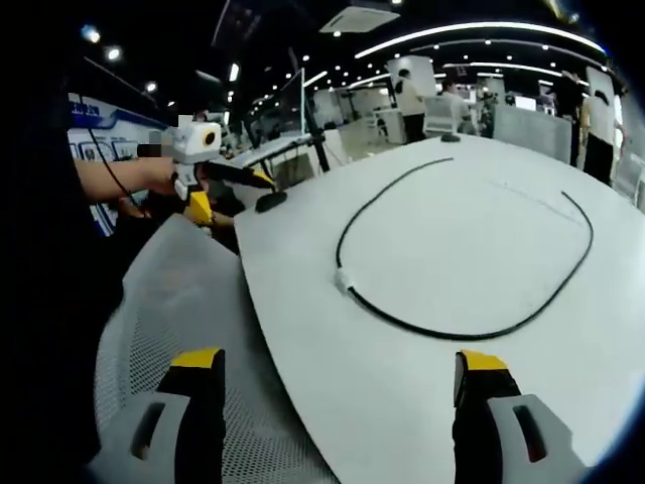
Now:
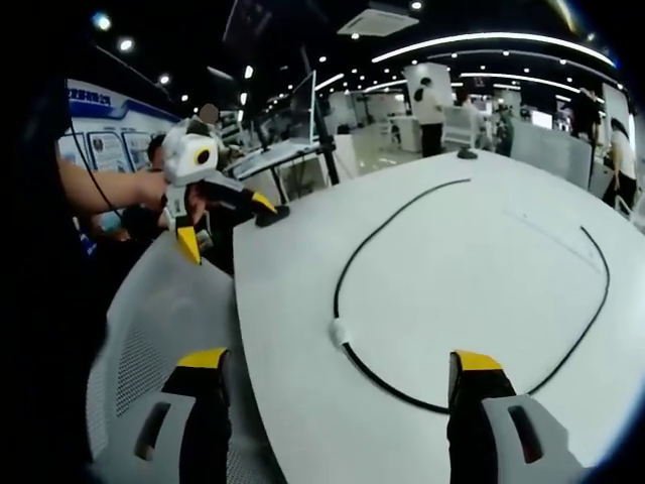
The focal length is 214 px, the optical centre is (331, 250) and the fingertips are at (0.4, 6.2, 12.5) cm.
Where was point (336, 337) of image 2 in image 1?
[341, 283]
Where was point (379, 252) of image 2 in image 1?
[373, 217]
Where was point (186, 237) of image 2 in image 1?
[200, 200]
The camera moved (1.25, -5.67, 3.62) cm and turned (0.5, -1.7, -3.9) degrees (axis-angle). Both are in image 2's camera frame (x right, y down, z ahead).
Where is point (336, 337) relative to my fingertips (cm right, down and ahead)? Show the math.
Match in image 1: (341, 283)
Lens distortion: too large to triangulate
Estimated depth ≈ 24.2 cm
Right of the camera ≈ 0.6 cm
Down from the camera ≈ 10.5 cm
Offset = (right, down, depth) − fingertips = (0.6, 10.5, 24.2) − (0.4, 6.2, 12.5) = (0.2, 4.3, 11.7) cm
Would the fingertips close on that exact spot? no
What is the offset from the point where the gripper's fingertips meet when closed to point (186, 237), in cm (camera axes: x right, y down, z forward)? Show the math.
Match in image 1: (200, 200)
Lens distortion: too large to triangulate
Estimated depth ≈ 20.2 cm
Right of the camera ≈ -16.5 cm
Down from the camera ≈ -1.4 cm
Offset = (right, down, depth) − fingertips = (-16.5, -1.4, 20.2) − (0.4, 6.2, 12.5) = (-16.9, -7.6, 7.7) cm
Would the fingertips close on that exact spot? no
